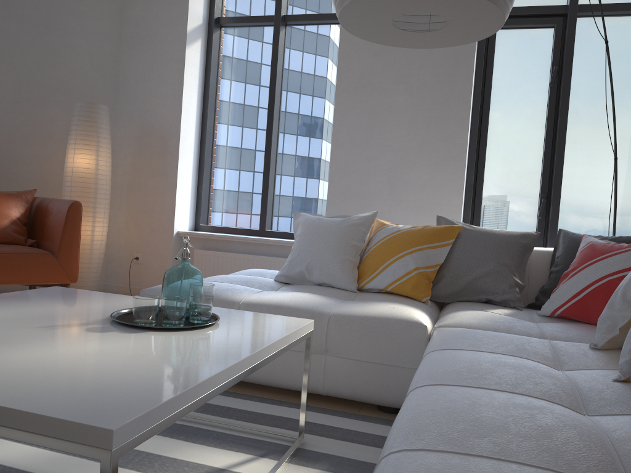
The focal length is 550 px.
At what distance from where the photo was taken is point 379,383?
2.21m

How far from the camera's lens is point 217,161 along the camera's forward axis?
195 inches

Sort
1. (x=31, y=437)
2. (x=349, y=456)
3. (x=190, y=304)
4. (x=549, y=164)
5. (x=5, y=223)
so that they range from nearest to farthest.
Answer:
(x=31, y=437) < (x=190, y=304) < (x=349, y=456) < (x=5, y=223) < (x=549, y=164)

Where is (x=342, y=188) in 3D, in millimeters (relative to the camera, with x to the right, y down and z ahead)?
(203, -361, 4135)

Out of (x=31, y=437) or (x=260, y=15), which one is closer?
(x=31, y=437)

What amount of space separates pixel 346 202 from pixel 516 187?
4.35 ft

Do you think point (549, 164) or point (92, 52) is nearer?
point (549, 164)

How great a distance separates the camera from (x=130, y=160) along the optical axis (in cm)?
466

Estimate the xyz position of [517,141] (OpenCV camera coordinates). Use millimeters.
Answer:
(1556, -729, 4214)

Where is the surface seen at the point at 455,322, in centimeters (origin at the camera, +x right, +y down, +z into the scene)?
(56, 34, 219)

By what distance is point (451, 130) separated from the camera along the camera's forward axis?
154 inches

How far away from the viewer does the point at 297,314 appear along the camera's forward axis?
232 cm

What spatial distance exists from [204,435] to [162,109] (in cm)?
331

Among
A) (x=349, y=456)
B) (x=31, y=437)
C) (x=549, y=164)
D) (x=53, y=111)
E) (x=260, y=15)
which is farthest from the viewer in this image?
(x=260, y=15)

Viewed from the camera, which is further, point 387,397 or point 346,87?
point 346,87

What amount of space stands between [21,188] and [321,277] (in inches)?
114

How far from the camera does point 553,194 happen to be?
4029 millimetres

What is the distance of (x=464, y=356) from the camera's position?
5.23 ft

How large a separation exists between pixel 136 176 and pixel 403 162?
2.26 meters

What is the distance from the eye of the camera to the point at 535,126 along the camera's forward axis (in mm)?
4175

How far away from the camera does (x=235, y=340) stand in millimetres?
1501

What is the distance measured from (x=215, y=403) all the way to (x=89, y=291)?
67 cm

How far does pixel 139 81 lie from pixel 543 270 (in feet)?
11.6
